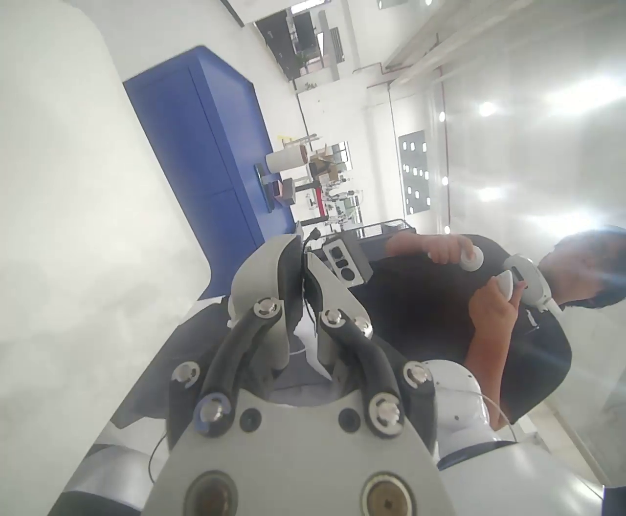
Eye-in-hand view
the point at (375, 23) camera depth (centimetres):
489
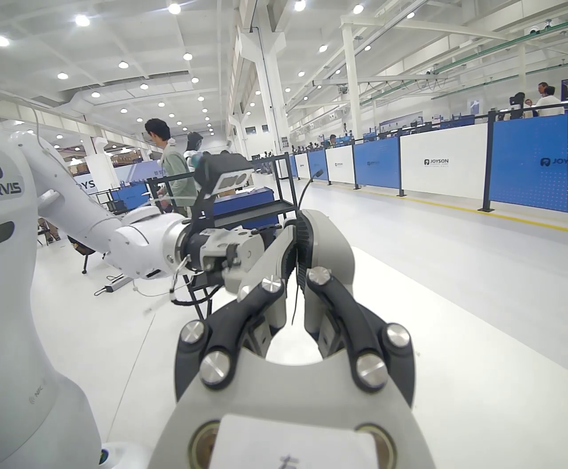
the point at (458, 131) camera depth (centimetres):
253
